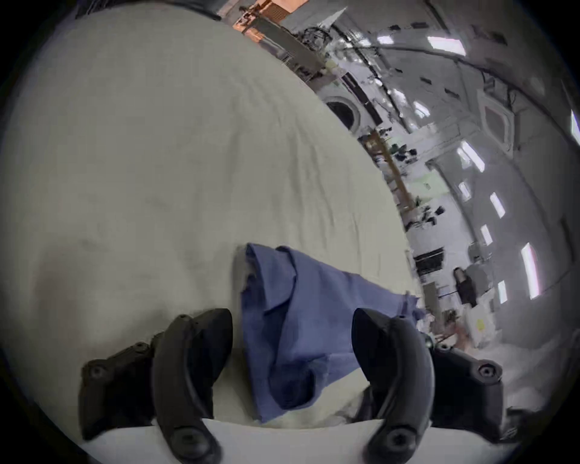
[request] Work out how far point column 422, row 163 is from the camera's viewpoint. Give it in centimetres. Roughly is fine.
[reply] Maybe 538 centimetres.
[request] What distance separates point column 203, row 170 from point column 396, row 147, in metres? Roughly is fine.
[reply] ~5.78 metres
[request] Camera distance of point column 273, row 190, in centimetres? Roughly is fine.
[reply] 19 centimetres.
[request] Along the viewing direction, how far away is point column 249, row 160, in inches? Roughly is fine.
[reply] It's 7 inches away.
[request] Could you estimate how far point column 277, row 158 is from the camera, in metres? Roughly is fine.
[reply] 0.22 metres.
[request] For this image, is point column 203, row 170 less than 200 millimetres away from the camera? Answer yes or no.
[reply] Yes.
